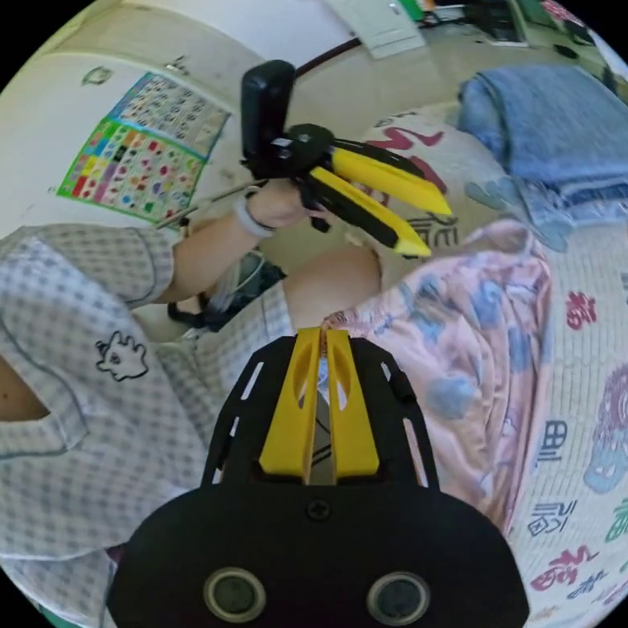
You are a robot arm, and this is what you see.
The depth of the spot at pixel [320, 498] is 4 centimeters.
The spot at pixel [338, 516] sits 4 centimeters from the camera.
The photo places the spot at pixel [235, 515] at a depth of 4 centimeters.
